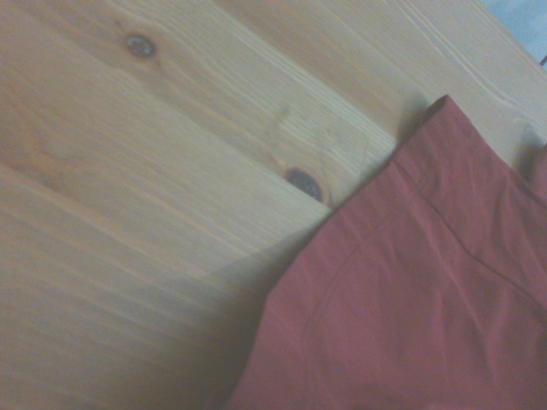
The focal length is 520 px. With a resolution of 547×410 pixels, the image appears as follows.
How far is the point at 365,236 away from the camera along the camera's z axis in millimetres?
220

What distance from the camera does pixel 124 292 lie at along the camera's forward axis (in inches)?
5.95

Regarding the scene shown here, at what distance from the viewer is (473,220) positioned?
0.27 metres

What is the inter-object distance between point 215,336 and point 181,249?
0.03m

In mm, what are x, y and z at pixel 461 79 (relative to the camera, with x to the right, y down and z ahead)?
(117, -81, 321)

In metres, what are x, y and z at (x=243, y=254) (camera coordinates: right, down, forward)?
(-0.010, 0.015, 0.180)

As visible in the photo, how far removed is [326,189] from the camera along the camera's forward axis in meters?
0.22

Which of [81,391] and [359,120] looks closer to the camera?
[81,391]

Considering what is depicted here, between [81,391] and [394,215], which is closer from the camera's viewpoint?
[81,391]

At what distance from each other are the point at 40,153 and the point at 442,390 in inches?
7.04

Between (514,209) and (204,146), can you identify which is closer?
(204,146)

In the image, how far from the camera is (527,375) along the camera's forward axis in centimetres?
25.8

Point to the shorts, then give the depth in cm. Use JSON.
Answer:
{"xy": [410, 282], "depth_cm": 22.8}

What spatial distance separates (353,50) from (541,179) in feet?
0.51

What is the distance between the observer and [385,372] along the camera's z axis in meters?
0.20

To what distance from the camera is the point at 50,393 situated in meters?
0.13

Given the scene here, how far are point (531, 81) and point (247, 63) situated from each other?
269mm

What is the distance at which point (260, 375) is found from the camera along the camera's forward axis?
0.16m
